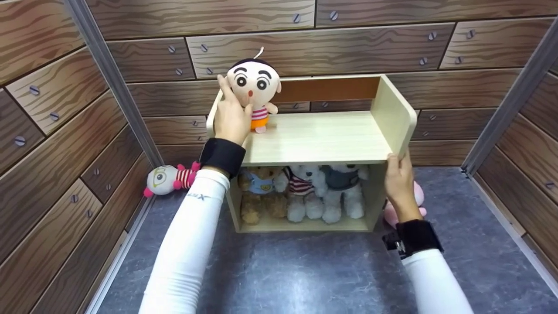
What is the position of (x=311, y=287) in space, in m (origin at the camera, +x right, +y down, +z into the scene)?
(0.105, 0.342, 0.597)

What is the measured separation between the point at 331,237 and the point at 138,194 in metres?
0.69

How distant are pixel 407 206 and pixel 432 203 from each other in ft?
1.30

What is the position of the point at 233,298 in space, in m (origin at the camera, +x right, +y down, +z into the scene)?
(-0.091, 0.365, 0.591)

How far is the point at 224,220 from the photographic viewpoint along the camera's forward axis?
77.0 cm

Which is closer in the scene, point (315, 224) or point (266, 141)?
point (266, 141)

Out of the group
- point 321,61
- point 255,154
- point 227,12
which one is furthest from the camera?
point 321,61

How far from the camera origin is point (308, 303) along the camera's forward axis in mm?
572

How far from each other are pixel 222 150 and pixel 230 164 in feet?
0.09

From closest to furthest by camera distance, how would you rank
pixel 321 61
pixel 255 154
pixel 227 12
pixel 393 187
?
pixel 393 187 → pixel 255 154 → pixel 227 12 → pixel 321 61

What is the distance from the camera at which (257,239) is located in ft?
2.31

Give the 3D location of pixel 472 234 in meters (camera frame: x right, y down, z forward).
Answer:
(0.578, 0.236, 0.677)

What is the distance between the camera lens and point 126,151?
0.81m

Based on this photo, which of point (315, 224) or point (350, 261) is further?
point (315, 224)

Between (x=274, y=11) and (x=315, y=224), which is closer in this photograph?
(x=274, y=11)

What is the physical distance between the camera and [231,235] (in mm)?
717

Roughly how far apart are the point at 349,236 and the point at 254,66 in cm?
54.1

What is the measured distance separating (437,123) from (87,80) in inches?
42.26

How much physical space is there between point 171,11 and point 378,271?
0.86m

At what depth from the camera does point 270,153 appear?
0.55 metres

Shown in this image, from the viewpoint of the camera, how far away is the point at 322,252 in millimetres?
664

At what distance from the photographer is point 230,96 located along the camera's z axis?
0.47m

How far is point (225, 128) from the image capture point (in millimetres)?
430
